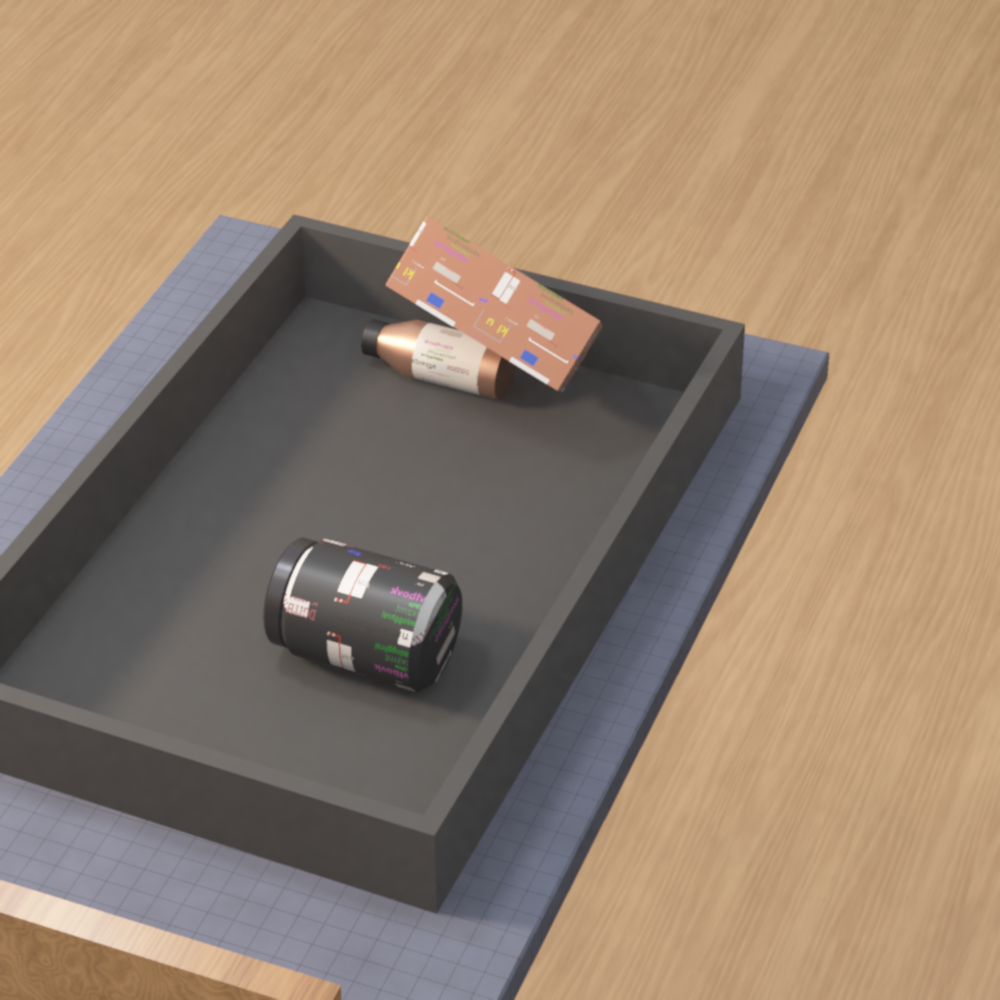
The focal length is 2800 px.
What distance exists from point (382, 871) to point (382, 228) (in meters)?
2.307

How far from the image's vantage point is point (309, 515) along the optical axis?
215.4cm

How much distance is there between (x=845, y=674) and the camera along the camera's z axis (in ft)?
10.939

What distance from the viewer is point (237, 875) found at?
6.147ft

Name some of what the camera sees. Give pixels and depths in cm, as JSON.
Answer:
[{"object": "jar", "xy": [363, 612], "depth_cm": 195.8}, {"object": "box", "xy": [494, 304], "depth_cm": 214.0}]

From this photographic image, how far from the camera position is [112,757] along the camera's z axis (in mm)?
1885

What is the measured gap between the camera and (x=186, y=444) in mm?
2222

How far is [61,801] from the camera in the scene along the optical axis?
192.7cm

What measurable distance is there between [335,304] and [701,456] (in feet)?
1.202

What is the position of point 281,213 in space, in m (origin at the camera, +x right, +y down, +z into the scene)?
(-0.319, -0.419, 4.088)

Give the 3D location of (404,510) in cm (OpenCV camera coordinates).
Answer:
(-7.4, 0.8, 215.8)

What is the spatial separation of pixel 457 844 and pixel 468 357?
51.8cm

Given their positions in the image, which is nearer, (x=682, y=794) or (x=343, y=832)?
(x=343, y=832)

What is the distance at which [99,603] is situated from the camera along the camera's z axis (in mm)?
2078

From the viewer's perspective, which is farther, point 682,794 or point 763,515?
point 763,515

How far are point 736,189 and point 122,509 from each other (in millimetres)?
2134

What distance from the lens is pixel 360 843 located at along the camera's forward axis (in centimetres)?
183.3
